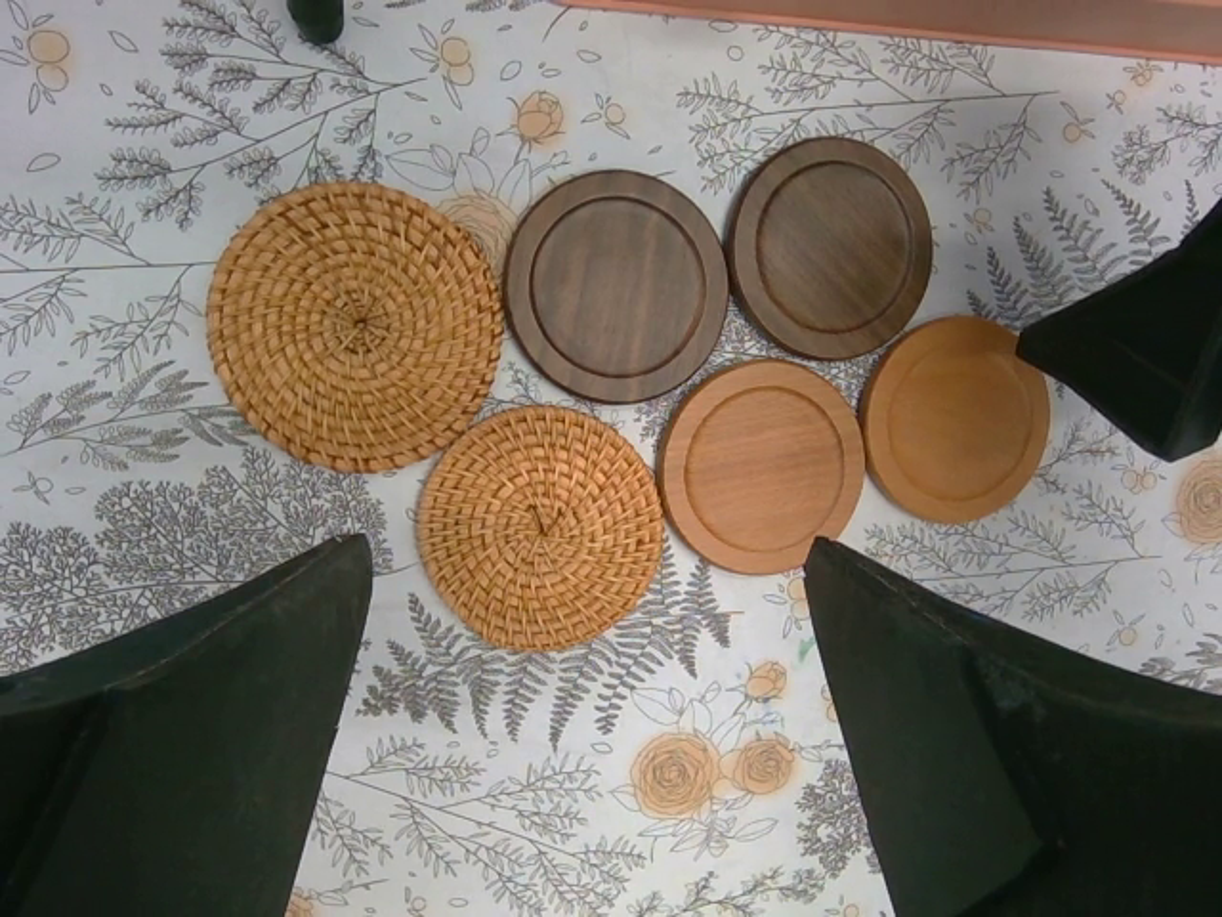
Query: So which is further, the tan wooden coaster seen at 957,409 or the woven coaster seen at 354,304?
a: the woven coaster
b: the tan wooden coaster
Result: b
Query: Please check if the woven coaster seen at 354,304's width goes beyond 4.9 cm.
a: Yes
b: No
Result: a
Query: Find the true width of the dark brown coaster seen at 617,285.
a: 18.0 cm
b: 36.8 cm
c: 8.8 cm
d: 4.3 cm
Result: c
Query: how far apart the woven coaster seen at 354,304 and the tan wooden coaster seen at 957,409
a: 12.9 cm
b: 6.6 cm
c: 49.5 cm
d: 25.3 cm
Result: d
